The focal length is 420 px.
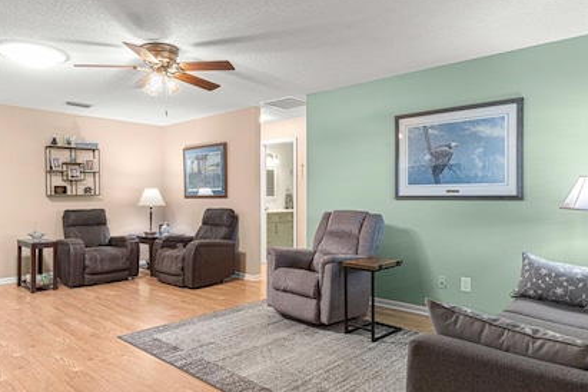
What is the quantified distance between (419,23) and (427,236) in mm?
2060

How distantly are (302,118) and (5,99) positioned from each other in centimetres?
429

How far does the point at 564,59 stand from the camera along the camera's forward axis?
137 inches

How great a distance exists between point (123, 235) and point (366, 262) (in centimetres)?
462

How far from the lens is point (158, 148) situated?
7.35m

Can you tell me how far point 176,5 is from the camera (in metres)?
2.67

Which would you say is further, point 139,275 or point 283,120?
point 283,120

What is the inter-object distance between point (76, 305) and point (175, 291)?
45.4 inches

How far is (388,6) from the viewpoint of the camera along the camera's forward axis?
2783mm

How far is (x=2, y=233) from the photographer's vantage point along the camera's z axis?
17.8ft

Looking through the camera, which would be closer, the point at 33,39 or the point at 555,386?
the point at 555,386

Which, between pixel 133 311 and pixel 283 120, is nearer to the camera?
pixel 133 311

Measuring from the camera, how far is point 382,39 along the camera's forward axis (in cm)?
337

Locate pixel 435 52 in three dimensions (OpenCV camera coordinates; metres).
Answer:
(1.23, -1.26, 3.71)

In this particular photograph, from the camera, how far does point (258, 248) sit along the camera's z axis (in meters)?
5.88

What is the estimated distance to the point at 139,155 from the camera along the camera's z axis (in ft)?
23.1

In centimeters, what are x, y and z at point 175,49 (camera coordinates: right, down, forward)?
(-98, -120, 335)

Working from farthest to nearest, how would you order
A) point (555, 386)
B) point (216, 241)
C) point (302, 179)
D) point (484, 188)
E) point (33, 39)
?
1. point (302, 179)
2. point (216, 241)
3. point (484, 188)
4. point (33, 39)
5. point (555, 386)

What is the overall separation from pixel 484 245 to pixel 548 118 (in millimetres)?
1198

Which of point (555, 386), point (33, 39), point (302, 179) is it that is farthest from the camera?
point (302, 179)

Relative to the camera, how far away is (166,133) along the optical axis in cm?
734

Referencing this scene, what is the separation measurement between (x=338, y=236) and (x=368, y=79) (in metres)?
1.75

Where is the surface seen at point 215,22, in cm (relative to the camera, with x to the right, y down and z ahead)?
(-57, -124, 295)
